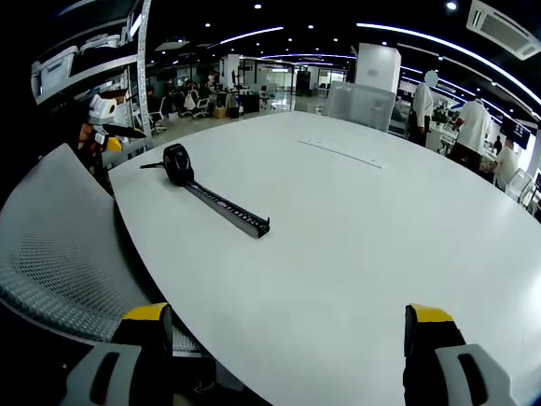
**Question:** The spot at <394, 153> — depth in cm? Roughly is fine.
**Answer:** Maybe 65 cm.

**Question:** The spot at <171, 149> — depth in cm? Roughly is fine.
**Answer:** Approximately 40 cm.

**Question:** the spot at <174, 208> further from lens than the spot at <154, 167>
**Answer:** Nope.

